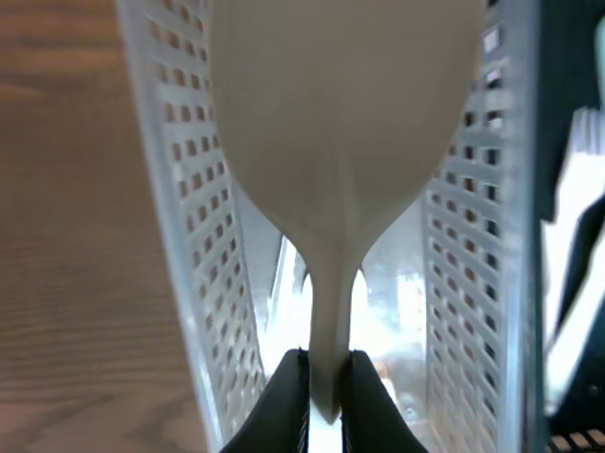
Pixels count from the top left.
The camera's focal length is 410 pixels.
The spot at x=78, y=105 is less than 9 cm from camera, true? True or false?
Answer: false
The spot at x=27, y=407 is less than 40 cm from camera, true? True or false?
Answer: true
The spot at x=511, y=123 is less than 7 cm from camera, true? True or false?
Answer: false
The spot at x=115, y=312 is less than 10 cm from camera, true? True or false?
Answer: false
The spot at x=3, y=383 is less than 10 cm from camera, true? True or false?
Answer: false
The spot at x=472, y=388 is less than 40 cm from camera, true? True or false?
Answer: true
